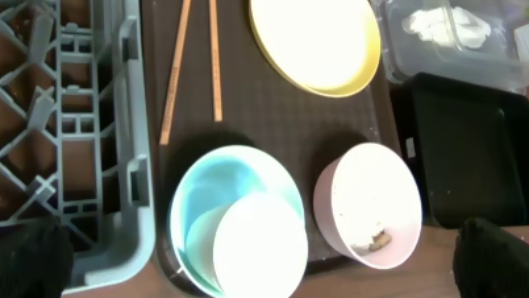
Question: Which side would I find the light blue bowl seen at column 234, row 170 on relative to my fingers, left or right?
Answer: Confirmed: left.

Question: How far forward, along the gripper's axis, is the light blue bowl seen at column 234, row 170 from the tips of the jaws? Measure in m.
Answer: 0.235 m more.

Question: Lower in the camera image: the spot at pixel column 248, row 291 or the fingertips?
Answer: In the camera image, the spot at pixel column 248, row 291 appears lower than the fingertips.

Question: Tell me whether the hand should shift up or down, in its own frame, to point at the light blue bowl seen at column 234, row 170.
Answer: You'd move down.

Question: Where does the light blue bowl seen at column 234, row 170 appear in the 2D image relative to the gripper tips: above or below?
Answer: The light blue bowl seen at column 234, row 170 appears above the gripper tips in the 2D image.

